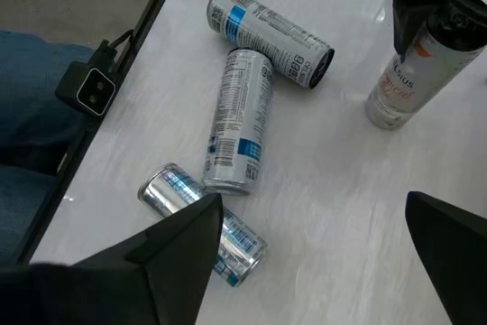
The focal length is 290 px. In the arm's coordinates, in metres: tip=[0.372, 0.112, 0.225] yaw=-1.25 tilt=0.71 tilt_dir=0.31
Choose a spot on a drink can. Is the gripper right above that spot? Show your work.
Drink can: pixel (237, 132)
Spot straight below the gripper: (292, 249)
Offset right in the picture ≈ -0.058 m
Offset up in the picture ≈ 0.113 m
Picture right, in the arm's axes = (cos(yaw), sin(yaw)) = (cos(-1.25), sin(-1.25)) = (0.315, -0.949)
Picture up, in the arm's axes = (-sin(yaw), cos(yaw)) = (0.949, 0.315)
Move = offset right * picture right + offset up * picture up = -0.058 * (0.315, -0.949) + 0.113 * (0.949, 0.315) = (0.089, 0.091) m
New position = tip + move = (0.372, 0.112) + (0.089, 0.091) = (0.461, 0.203) m
Distance to move = sqrt(0.089^2 + 0.091^2) = 0.127 m
Lined up (within 0.02 m)? 0.127 >= 0.02, so no
